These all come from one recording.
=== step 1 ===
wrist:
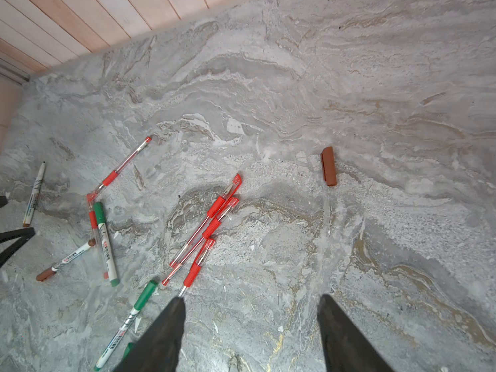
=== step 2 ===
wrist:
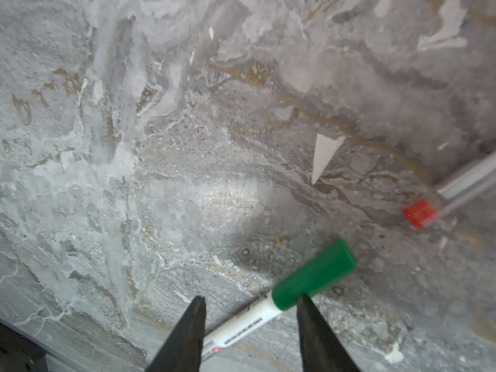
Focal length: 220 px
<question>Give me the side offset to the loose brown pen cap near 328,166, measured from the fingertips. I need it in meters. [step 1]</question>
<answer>Right by 0.09 meters.</answer>
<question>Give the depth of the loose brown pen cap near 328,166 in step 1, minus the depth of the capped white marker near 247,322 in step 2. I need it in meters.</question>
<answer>0.14 meters.</answer>
